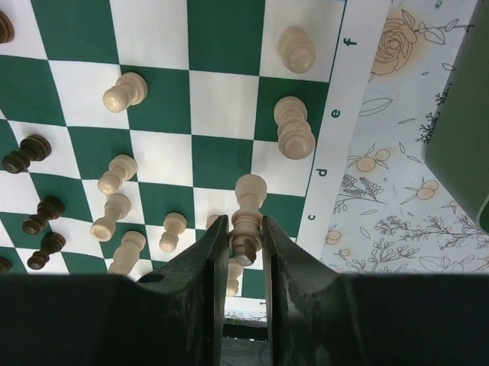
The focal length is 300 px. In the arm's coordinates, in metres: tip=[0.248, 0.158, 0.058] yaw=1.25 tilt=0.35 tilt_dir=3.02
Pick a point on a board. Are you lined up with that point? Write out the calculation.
Board: pixel (201, 133)
Going straight down, the gripper lands at: (243, 225)
Gap right in the image ≈ -0.029 m
Gap up in the image ≈ 0.029 m
Image right, in the arm's axes = (cos(yaw), sin(yaw)) = (cos(1.25), sin(1.25)) = (0.315, 0.949)
Image up, in the arm's axes = (-sin(yaw), cos(yaw)) = (-0.949, 0.315)
Move = gap right * image right + gap up * image up = -0.029 * (0.315, 0.949) + 0.029 * (-0.949, 0.315) = (-0.037, -0.018) m
Target = tip + move = (0.248, 0.158) + (-0.037, -0.018) = (0.211, 0.140) m
Length of the move = sqrt((-0.037)^2 + (-0.018)^2) = 0.041 m
Lined up (within 0.02 m)? 0.041 >= 0.02, so no
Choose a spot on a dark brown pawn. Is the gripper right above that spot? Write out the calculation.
Dark brown pawn: pixel (53, 242)
Going straight down, the gripper lands at: (243, 225)
Gap right in the image ≈ -0.150 m
Gap up in the image ≈ -0.057 m
Image right, in the arm's axes = (cos(yaw), sin(yaw)) = (cos(1.25), sin(1.25)) = (0.315, 0.949)
Image up, in the arm's axes = (-sin(yaw), cos(yaw)) = (-0.949, 0.315)
Move = gap right * image right + gap up * image up = -0.150 * (0.315, 0.949) + (-0.057) * (-0.949, 0.315) = (0.007, -0.160) m
Target = tip + move = (0.248, 0.158) + (0.007, -0.160) = (0.255, -0.002) m
Length of the move = sqrt(0.007^2 + (-0.160)^2) = 0.160 m
Lined up (within 0.02 m)? 0.160 >= 0.02, so no
